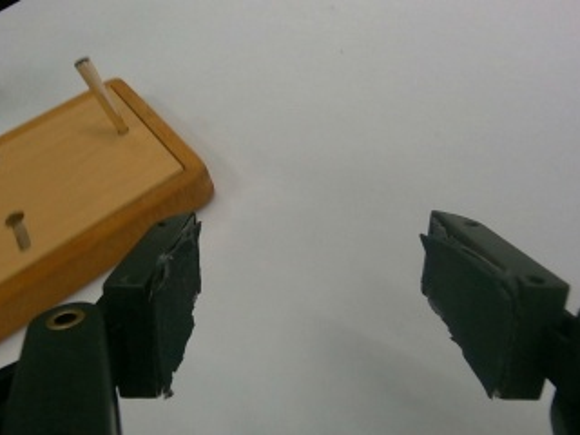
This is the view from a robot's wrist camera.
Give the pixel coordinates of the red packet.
I can't tell, because I don't see any red packet.
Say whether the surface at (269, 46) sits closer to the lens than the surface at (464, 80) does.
No.
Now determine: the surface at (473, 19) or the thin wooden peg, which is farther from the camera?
The surface at (473, 19) is further.
